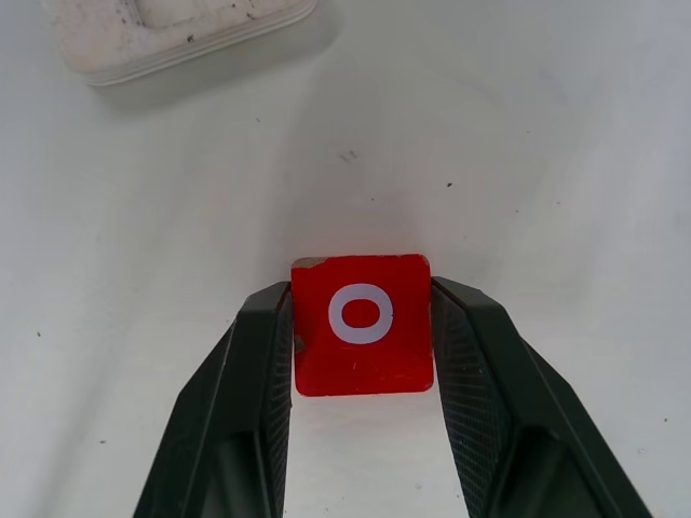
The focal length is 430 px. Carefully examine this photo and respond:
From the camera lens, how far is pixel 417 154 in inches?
4.44

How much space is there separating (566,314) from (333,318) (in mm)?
64

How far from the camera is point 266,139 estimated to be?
0.364ft

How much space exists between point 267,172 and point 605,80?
94mm

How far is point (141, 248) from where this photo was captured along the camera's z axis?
11.4 centimetres

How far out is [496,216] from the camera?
113 mm

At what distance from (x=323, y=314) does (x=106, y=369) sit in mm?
65

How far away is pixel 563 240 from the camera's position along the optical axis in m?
0.11

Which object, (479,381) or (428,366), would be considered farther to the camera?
(428,366)

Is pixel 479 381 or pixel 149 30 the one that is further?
pixel 149 30

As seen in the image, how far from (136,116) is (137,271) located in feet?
0.13

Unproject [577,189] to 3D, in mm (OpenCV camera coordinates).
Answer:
(64, -19, 114)

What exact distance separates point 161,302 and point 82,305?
0.073ft

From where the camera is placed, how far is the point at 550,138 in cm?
11.4

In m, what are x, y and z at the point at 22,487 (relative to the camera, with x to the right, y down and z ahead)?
(-0.089, 0.064, 0.118)

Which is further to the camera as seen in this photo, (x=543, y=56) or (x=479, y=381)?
(x=543, y=56)

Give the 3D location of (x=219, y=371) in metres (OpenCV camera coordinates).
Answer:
(-0.019, 0.018, 0.068)

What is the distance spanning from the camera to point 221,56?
0.349 ft

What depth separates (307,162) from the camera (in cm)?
11.2

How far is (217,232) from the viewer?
0.11 metres

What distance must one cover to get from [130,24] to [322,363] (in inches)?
3.54
